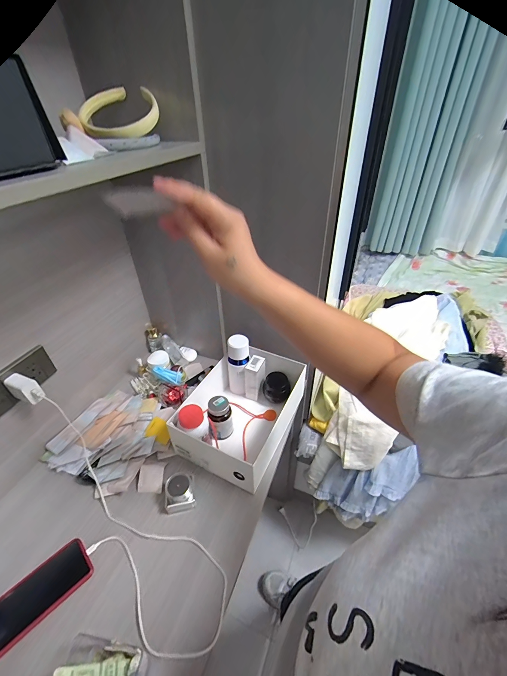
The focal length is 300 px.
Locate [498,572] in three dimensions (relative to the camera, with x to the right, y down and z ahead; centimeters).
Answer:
(14.6, 14.0, 17.8)

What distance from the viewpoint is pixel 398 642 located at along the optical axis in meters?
0.19

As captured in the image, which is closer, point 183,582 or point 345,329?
point 345,329

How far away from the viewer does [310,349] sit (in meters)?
0.37

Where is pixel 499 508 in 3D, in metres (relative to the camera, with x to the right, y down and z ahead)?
(0.160, 0.111, 0.195)

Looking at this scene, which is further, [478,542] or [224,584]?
[224,584]

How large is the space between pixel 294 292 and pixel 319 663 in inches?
12.53

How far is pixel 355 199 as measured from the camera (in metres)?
0.79

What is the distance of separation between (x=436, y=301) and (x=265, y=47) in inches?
38.16

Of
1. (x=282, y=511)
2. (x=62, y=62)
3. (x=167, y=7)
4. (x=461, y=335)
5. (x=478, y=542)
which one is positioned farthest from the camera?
(x=282, y=511)

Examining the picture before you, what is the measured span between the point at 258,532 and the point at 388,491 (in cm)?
60.4

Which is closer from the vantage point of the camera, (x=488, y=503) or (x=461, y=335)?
(x=488, y=503)

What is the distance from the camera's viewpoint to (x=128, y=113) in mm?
566

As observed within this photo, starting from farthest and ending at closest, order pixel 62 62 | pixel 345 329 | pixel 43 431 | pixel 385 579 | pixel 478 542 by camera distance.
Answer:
pixel 43 431
pixel 62 62
pixel 345 329
pixel 385 579
pixel 478 542

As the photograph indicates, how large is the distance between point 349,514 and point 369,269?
1356 millimetres

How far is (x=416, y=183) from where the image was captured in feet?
4.80

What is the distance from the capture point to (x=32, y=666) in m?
0.42

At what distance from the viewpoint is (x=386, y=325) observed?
44.96 inches

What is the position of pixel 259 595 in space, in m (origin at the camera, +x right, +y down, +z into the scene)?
(0.022, 0.918, 1.067)

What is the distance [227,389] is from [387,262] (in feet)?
4.89

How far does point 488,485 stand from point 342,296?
842 millimetres

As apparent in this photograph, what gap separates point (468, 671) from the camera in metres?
0.16

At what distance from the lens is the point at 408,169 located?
143.9 centimetres
